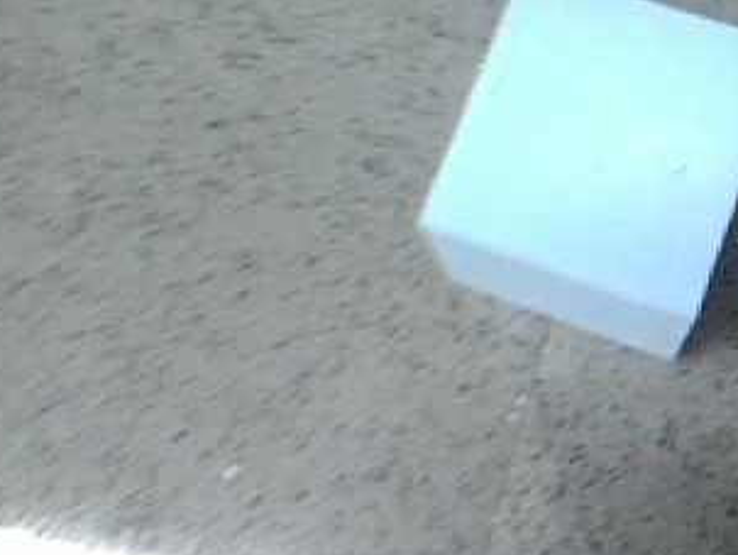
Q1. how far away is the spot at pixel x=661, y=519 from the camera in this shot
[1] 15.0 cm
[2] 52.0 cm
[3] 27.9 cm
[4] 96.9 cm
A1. [3]

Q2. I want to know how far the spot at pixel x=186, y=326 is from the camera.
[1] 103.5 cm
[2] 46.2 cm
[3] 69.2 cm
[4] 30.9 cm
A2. [4]

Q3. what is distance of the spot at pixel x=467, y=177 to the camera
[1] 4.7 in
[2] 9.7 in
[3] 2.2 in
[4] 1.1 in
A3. [2]

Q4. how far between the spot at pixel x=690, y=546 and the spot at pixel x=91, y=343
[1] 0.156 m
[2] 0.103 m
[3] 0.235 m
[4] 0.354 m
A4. [1]

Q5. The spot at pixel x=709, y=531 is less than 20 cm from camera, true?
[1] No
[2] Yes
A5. [1]

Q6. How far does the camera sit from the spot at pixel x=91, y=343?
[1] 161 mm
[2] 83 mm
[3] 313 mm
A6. [3]

